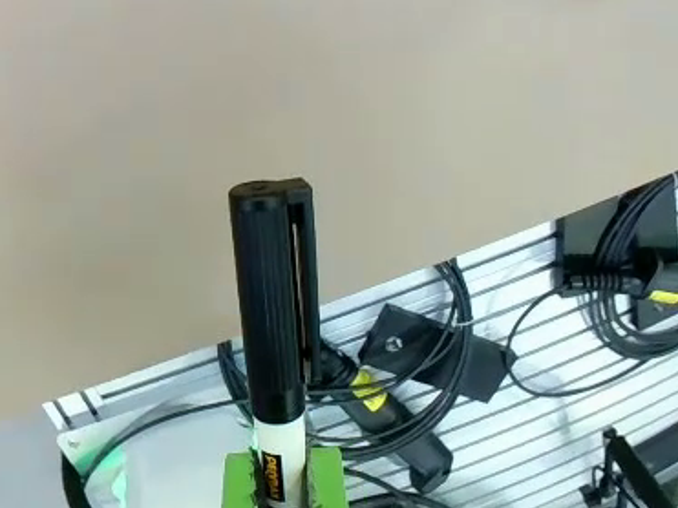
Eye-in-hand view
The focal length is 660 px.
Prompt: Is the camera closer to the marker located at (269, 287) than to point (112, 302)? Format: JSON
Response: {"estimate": true}

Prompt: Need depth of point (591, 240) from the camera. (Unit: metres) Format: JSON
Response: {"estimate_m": 0.595}

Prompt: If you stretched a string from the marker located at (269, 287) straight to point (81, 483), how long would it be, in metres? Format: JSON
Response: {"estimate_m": 0.563}

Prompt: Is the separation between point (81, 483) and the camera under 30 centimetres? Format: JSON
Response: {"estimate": false}

